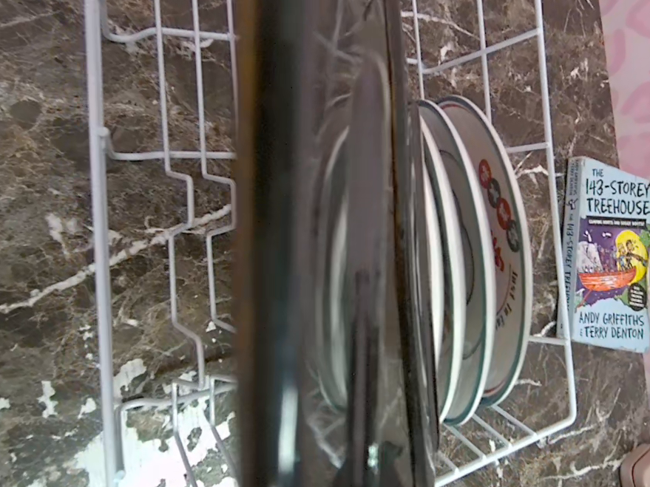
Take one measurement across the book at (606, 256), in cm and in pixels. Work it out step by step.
Physical size ≈ 19.7 cm
Opposite edges: (602, 346), (612, 167)
Apparent size = √((612 − 602)² + (346 − 167)²) = 179 px
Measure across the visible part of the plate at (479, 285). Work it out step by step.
Physical size ≈ 14.4 cm
Opposite edges: (451, 122), (474, 411)
Apparent size = √((474 − 451)² + (411 − 122)²) = 290 px
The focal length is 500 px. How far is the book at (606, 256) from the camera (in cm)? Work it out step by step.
Depth = focal length × physical size / apparent size = 500 × 19.7 / 179 = 55.0 cm
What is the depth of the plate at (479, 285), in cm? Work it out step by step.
Depth = focal length × physical size / apparent size = 500 × 14.4 / 290 = 24.8 cm
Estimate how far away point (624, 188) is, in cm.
60.2
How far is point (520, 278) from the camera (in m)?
0.26
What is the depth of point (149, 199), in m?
0.34
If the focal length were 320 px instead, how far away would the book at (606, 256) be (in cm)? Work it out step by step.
Depth = focal length × physical size / apparent size = 320 × 19.7 / 179 = 35.2 cm
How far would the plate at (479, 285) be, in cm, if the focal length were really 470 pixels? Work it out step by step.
Depth = focal length × physical size / apparent size = 470 × 14.4 / 290 = 23.3 cm
